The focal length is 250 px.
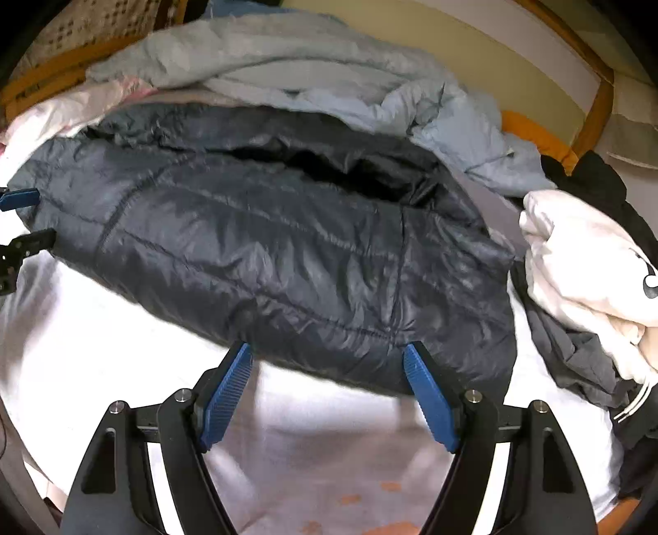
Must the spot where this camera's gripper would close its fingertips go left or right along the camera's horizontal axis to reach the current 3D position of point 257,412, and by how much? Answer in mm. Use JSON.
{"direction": "left", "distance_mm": 41}

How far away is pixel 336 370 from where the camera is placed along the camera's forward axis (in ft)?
0.42

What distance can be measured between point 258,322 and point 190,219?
0.226ft

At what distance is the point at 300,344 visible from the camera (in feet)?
0.40

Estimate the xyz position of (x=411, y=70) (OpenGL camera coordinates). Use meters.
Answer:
(0.225, 0.562, -0.487)

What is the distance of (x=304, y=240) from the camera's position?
13.7cm

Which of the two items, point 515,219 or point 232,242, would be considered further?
point 515,219

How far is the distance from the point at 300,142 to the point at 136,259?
185mm

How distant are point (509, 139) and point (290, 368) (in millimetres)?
869

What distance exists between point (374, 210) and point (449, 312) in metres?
0.09

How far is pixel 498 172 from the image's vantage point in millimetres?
489

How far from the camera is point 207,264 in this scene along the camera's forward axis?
0.12 meters

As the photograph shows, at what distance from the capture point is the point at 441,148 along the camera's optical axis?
534 millimetres

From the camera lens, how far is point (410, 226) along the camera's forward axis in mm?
168

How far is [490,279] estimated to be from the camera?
0.507ft

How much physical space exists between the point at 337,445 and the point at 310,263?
0.338 ft

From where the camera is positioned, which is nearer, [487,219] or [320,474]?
[320,474]

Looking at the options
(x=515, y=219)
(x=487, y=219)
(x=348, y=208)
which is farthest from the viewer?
(x=515, y=219)

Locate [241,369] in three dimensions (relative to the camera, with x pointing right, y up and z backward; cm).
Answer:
(-3.7, -3.9, -9.7)

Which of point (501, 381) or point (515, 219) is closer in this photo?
point (501, 381)

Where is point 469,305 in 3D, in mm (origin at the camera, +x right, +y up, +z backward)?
(88, -17, -140)

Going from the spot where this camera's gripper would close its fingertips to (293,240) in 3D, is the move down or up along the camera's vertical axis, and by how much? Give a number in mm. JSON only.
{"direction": "up", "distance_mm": 56}

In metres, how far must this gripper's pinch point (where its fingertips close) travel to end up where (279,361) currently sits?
0.04

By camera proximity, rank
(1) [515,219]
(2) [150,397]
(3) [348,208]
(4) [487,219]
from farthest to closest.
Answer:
1. (1) [515,219]
2. (4) [487,219]
3. (3) [348,208]
4. (2) [150,397]

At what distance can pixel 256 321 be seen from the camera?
4.79 inches

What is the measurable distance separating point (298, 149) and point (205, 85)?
2.084 feet

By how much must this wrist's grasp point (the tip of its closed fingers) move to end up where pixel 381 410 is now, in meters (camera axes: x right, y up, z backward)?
(0.031, -0.045, -0.009)
